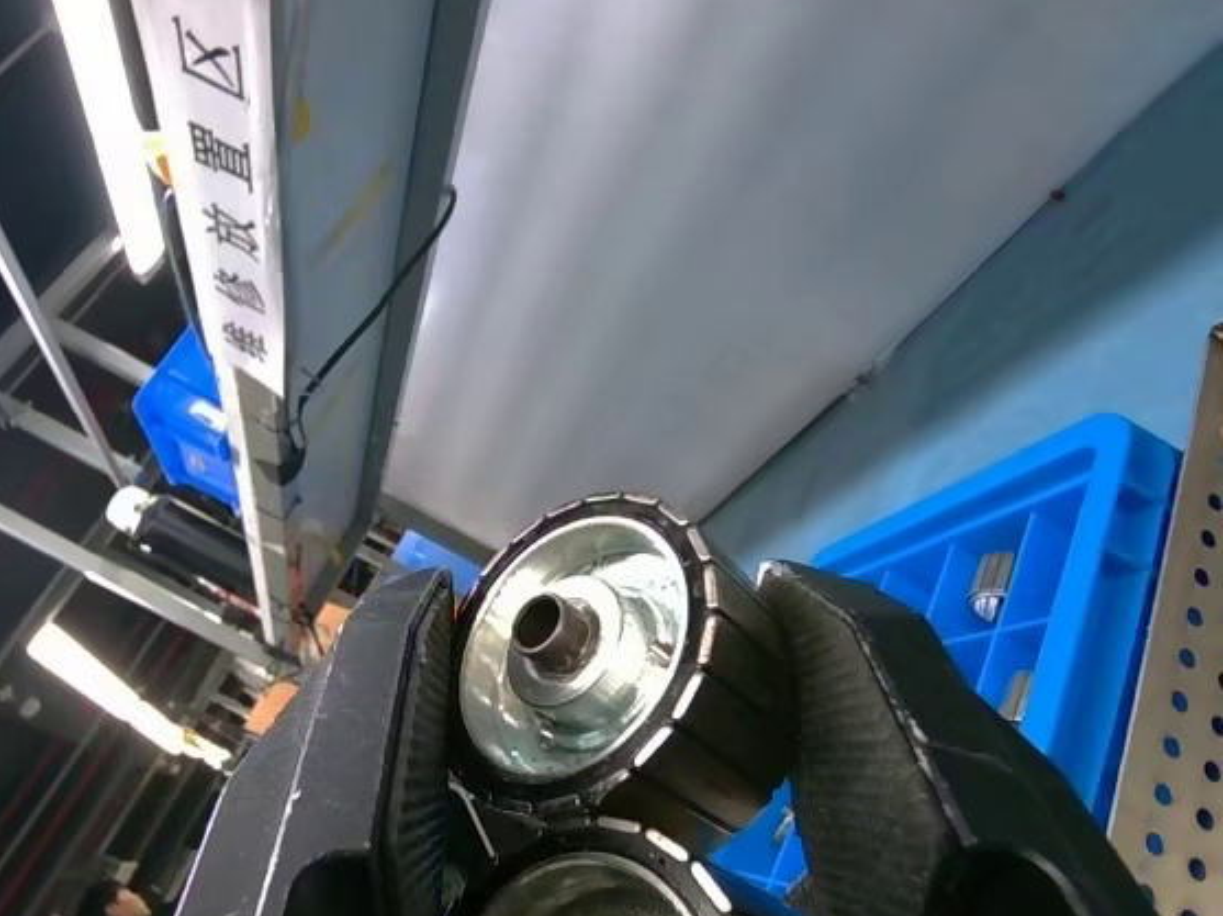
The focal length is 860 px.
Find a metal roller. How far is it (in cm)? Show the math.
Position in the image: (624, 693)
Endpoints: (460, 629), (790, 701)
Span in the image = √((790 − 460)² + (701 − 629)²) = 338 px
Physical span ≈ 3.5 cm
Depth = focal length × physical span ÷ span in the image = 860 × 3.5 ÷ 338 = 8.9 cm
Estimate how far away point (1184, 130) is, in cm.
45.6
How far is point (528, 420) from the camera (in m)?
1.034
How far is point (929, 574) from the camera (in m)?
0.419
